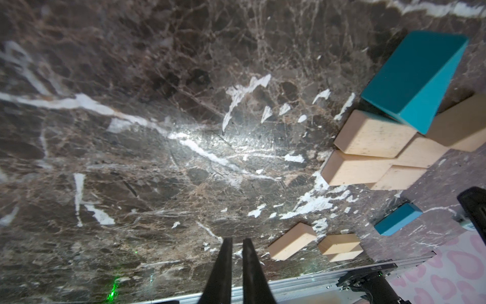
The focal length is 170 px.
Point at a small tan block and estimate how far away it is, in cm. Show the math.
Position in the image: (372, 135)
Edge pixels: (368, 155), (381, 116)
Size in the image = sqrt((381 - 368)^2 + (155 - 116)^2) = 41 px
Real size: about 3.2 cm
Distance = focal length * real size / size in the image = 170 * 3.2 / 41 = 13.3 cm
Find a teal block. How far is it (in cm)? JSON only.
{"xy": [407, 212], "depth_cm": 24.7}
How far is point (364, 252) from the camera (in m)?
0.357
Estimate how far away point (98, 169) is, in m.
0.109
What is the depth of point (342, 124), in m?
0.134
